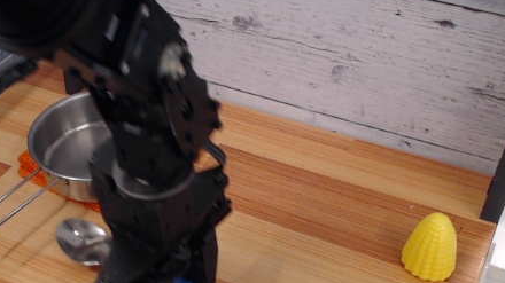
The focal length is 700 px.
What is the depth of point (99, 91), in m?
0.31
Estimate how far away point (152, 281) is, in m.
0.37
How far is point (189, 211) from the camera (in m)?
0.37
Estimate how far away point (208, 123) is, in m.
0.33
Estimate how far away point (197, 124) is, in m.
0.32
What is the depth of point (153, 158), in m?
0.32
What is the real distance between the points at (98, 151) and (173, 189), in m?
0.05
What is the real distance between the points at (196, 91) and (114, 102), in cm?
4.4
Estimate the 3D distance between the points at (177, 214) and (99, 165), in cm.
4.7
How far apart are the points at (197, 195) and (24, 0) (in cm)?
20.1
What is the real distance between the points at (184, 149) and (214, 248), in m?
0.10
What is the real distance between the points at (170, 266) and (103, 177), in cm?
6.8
